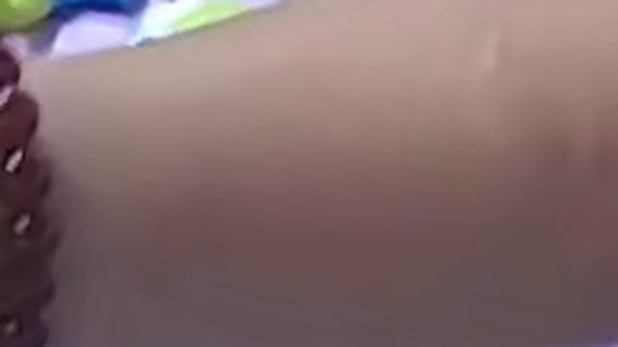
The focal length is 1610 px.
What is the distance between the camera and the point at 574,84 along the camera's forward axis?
0.259 meters

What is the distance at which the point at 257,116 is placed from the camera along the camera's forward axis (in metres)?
0.234

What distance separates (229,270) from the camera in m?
0.234

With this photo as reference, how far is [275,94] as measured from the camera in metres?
0.237

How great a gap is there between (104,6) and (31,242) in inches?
14.66

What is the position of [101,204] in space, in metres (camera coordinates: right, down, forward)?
(-0.028, 0.004, 0.215)

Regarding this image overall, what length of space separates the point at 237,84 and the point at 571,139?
0.190 ft

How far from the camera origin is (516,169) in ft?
0.836

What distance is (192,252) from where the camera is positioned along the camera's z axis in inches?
8.90

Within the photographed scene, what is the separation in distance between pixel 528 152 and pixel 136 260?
0.069 m

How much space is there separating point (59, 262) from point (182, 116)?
0.029 m

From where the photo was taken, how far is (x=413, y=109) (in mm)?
245

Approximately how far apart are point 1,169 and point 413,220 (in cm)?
7.0

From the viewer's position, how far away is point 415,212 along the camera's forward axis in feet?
0.817

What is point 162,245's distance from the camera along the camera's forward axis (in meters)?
0.222

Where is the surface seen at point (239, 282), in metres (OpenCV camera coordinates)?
(-0.010, 0.016, 0.237)

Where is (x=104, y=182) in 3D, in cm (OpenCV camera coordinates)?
(-2.7, 0.1, 21.7)
